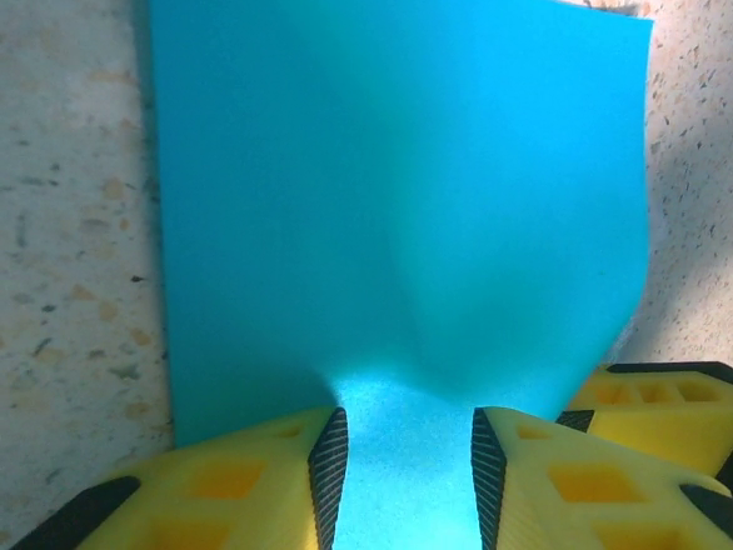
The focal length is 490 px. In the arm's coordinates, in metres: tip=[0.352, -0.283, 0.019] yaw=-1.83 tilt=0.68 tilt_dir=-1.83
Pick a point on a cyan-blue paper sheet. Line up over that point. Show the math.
Cyan-blue paper sheet: at (402, 156)
Going straight down, the gripper lands at: (383, 405)
Error right in the picture ≈ 0.005 m
Error up in the picture ≈ 0.051 m
Picture right, in the arm's axes = (cos(yaw), sin(yaw)) = (cos(-1.83), sin(-1.83)) = (-0.256, -0.967)
Picture up, in the arm's axes = (-sin(yaw), cos(yaw)) = (0.967, -0.256)
Move = error right × picture right + error up × picture up = 0.005 × (-0.256, -0.967) + 0.051 × (0.967, -0.256) = (0.048, -0.018) m
Target = tip + move = (0.352, -0.283) + (0.048, -0.018) = (0.400, -0.301) m
Length of the move = √(0.048² + (-0.018)²) = 0.051 m
Lined up before moving (within 0.02 m)? 0.051 ≥ 0.02, so no
